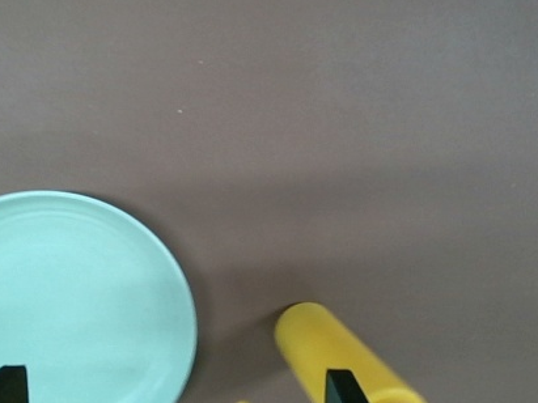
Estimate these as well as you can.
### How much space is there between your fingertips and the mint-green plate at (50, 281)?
21.6 centimeters

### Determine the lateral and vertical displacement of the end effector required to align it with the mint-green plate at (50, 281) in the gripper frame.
left: 10.3 centimeters; down: 2.2 centimeters

